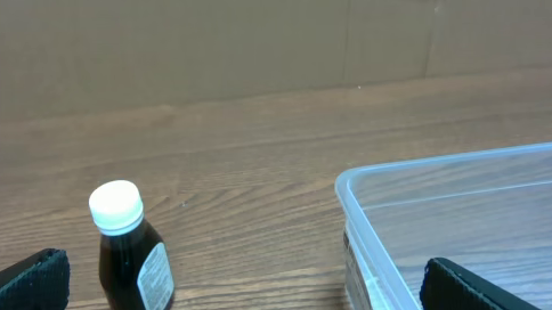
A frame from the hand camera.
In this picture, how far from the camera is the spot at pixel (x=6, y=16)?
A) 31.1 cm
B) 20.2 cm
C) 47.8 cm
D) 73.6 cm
C
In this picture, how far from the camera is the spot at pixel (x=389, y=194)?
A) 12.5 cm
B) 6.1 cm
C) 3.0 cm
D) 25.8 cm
D
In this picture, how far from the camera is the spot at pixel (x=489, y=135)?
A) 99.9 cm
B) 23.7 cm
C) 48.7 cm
C
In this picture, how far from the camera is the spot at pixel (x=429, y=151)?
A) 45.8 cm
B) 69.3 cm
A
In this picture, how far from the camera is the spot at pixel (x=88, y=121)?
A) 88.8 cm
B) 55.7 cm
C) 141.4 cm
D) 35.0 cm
B
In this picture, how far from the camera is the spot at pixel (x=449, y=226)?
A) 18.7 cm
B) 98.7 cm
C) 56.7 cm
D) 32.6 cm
D
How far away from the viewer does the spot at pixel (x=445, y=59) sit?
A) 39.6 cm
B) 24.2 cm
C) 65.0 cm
C
